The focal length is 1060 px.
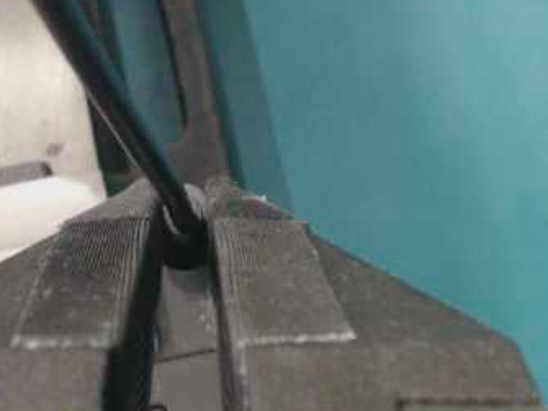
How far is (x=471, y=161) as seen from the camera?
279 mm

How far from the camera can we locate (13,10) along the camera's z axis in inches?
9.66

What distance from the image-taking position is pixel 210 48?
277 millimetres

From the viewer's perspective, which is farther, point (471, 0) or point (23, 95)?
point (471, 0)

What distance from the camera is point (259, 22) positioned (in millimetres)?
282

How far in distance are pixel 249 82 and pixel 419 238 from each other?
0.06 meters

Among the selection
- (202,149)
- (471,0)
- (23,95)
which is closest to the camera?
(23,95)

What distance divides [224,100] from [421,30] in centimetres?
5.7

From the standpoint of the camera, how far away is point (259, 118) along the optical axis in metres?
0.28

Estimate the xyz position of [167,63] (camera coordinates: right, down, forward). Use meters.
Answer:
(-0.028, -0.037, 0.277)

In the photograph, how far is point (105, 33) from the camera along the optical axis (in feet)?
0.89

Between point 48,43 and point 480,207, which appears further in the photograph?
point 480,207

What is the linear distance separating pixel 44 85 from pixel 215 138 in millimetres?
45

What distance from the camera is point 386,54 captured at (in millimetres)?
284

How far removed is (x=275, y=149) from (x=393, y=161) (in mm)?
31

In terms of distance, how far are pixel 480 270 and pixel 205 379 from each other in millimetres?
96

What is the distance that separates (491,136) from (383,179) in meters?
0.03

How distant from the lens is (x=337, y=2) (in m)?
0.28

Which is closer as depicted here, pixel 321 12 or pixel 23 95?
pixel 23 95

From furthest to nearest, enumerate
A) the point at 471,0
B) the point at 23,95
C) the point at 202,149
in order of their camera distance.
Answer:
the point at 471,0, the point at 202,149, the point at 23,95

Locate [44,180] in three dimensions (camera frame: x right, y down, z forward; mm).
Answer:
(-46, -5, 211)

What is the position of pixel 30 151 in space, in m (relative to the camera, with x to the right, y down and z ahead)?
(-0.055, -0.012, 0.238)

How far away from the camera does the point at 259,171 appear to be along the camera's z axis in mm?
273
